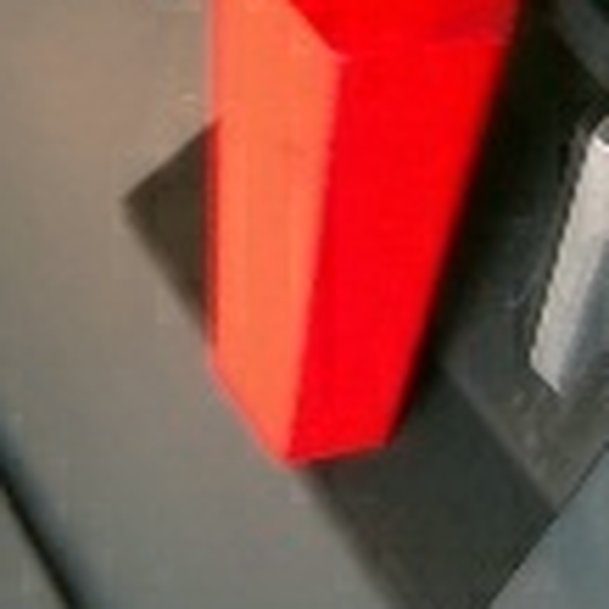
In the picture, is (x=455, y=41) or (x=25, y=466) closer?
(x=455, y=41)

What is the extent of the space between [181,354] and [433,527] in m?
0.104

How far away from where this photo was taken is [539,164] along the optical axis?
19.9 cm

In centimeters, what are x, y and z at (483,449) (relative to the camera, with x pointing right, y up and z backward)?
(4.3, -2.6, -21.0)

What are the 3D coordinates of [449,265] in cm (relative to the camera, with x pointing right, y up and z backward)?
(3.6, 0.7, -21.4)

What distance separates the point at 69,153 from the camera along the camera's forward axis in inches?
11.62

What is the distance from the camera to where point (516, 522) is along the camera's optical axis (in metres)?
0.203

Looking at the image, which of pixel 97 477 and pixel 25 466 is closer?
pixel 97 477

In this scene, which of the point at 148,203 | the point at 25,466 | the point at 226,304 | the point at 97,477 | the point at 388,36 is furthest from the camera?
the point at 25,466

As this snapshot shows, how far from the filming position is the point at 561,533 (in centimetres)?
21.2

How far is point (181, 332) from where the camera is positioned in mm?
275

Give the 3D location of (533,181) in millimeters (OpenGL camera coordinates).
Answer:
(53, 21, -200)

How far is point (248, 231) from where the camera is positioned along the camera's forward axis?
0.165 metres

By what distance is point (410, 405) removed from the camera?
21.4cm

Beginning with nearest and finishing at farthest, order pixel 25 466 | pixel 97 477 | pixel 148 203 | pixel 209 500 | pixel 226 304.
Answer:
pixel 226 304 < pixel 148 203 < pixel 209 500 < pixel 97 477 < pixel 25 466

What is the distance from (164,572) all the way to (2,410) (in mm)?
86

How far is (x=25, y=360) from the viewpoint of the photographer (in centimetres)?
31.9

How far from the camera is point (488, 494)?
0.206 metres

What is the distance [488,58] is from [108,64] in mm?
183

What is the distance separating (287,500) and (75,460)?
0.091 meters

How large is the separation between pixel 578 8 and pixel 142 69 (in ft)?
0.533

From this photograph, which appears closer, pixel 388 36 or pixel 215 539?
pixel 388 36

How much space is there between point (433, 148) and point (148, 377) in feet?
0.553
